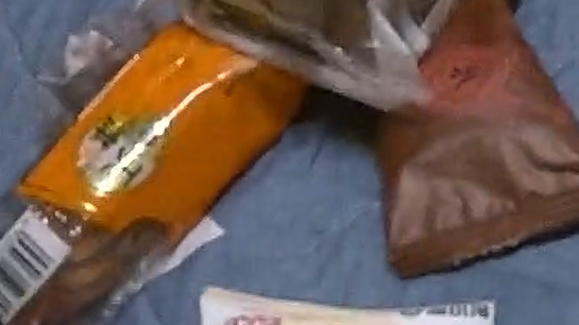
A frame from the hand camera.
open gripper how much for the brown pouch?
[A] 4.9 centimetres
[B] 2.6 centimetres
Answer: [A]
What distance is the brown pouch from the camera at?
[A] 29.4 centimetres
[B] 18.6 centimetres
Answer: [B]
